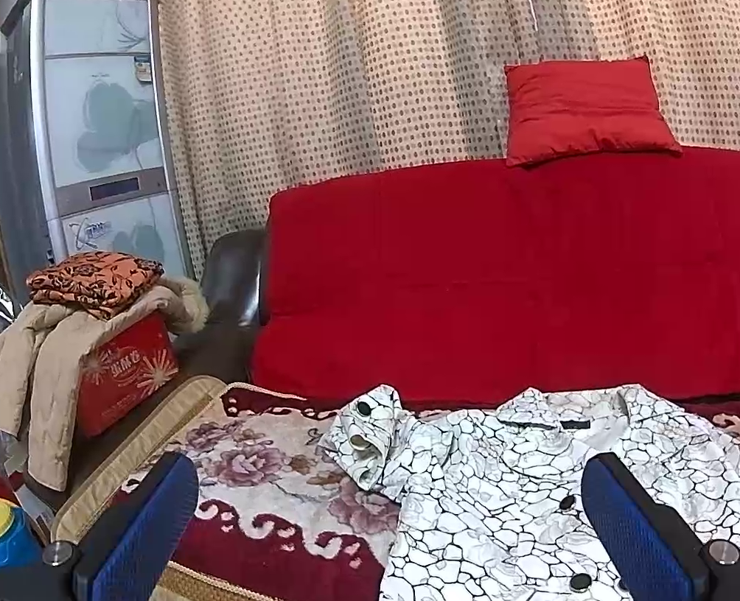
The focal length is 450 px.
Question: Which has more distance from the camera: the spot at x=340, y=34 or the spot at x=557, y=550?
Answer: spot at x=340, y=34

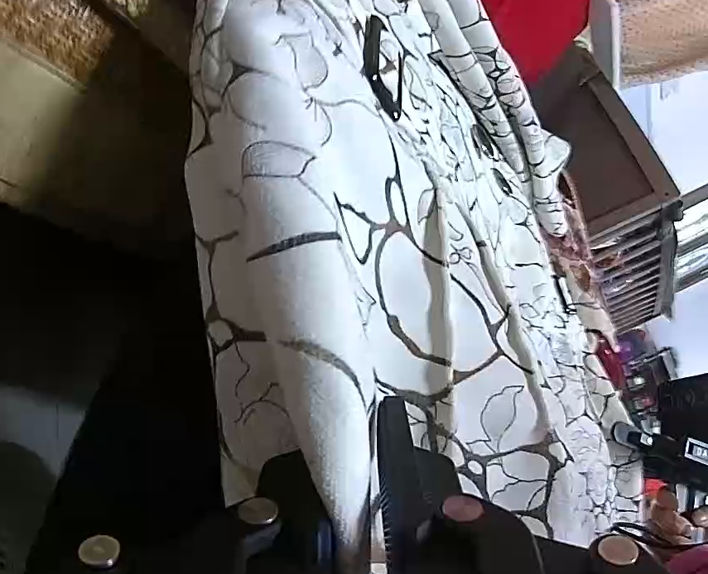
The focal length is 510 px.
Question: Which has more distance from the camera: the spot at x=354, y=58 or the spot at x=451, y=113?
Answer: spot at x=451, y=113

